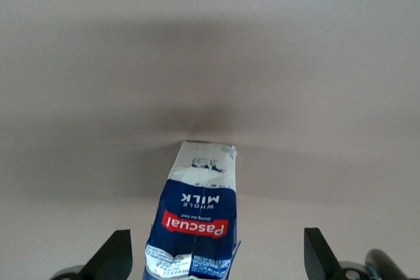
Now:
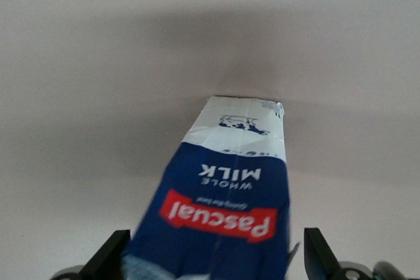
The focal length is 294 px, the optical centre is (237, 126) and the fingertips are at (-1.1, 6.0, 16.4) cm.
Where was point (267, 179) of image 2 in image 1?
[223, 202]
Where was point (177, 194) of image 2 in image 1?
[169, 213]
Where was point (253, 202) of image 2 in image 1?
[214, 216]
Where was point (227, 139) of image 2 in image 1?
[197, 176]
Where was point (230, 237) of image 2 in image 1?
[202, 236]
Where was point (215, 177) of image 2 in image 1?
[191, 201]
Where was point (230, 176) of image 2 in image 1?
[200, 201]
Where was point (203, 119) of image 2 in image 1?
[180, 161]
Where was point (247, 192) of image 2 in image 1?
[211, 210]
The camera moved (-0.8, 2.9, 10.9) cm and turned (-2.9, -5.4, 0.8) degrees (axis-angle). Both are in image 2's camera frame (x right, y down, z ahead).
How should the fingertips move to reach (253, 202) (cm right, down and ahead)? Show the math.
In image 1: (214, 216)
Lens distortion: small, but the parallax is too slight for a reliable depth
Depth by eye ≈ 14.5 cm
Right of the camera = (x - centre x) · depth / focal length = (253 - 237) · 14.5 / 294 = 0.8 cm
Down from the camera = (y - centre y) · depth / focal length = (202 - 126) · 14.5 / 294 = 3.7 cm
From the fingertips = (right, down, depth) - fingertips = (0.8, 3.7, 14.5) - (-1.1, 6.0, 16.4) = (1.9, -2.3, -1.9) cm
Would the fingertips close on that exact spot? no
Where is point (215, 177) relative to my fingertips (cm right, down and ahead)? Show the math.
In image 1: (191, 201)
Lens distortion: small
Corrected for the turn = (191, 201) rotated by (2.9, 5.4, -0.8) degrees = (220, 185)
Shift in y = 185 - 177 = 8 px, too small to triangulate
Depth by eye ≈ 16.1 cm
Right of the camera = (x - centre x) · depth / focal length = (215 - 237) · 16.1 / 294 = -1.2 cm
Down from the camera = (y - centre y) · depth / focal length = (177 - 126) · 16.1 / 294 = 2.8 cm
From the fingertips = (right, down, depth) - fingertips = (-1.2, 2.8, 16.1) - (-1.1, 6.0, 16.4) = (-0.1, -3.2, -0.3) cm
Would the fingertips close on that exact spot? no
